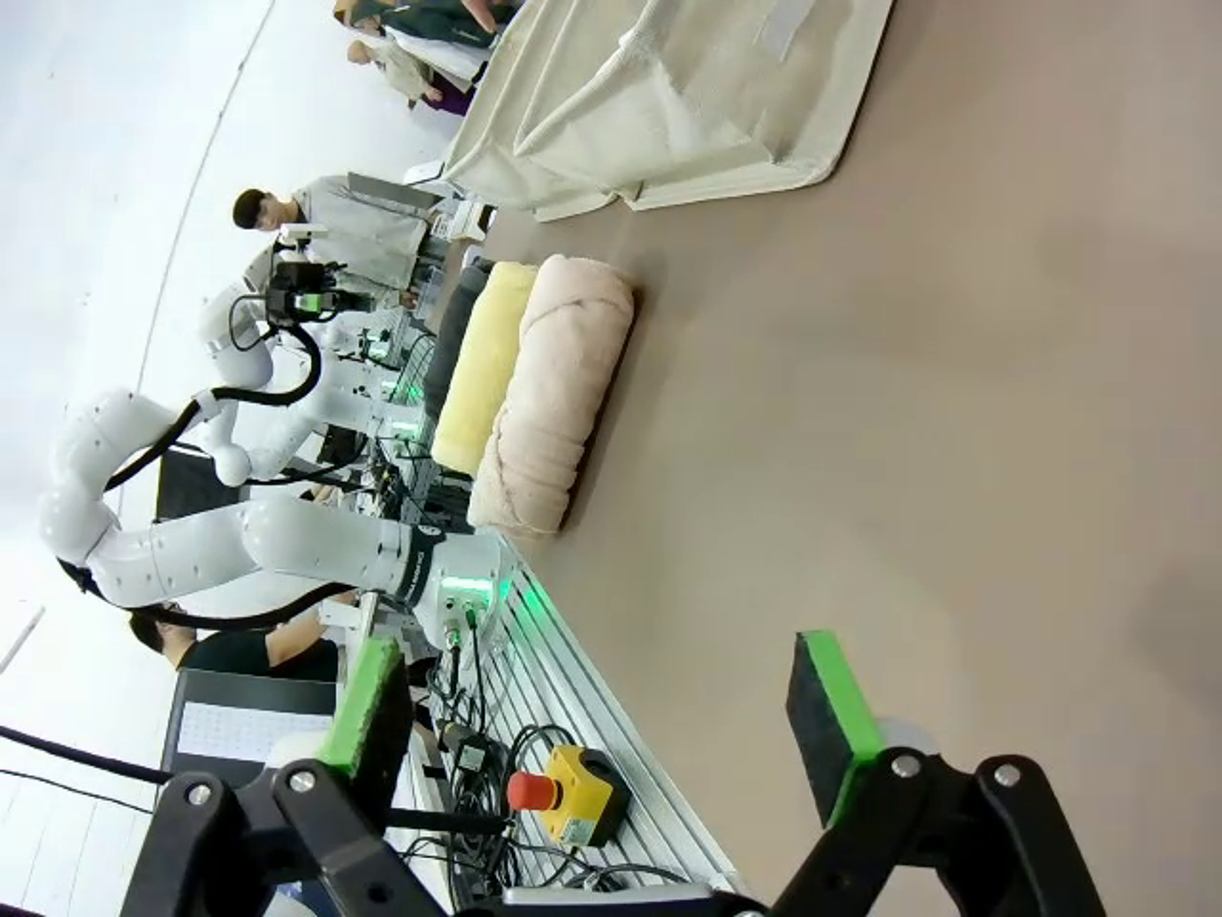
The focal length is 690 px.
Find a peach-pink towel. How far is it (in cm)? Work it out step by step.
Location: (556, 392)
Edge pixels: (506, 535), (597, 262)
Apparent size = √((597 - 506)² + (535 - 262)²) = 288 px
Physical size ≈ 21.3 cm
Depth = focal length · physical size / apparent size = 690 · 21.3 / 288 = 51.0 cm
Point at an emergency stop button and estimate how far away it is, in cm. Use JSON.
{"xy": [550, 789], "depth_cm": 60.1}
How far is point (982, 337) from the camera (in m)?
0.233
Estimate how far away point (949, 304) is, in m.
0.251
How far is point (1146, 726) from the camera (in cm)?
14.5
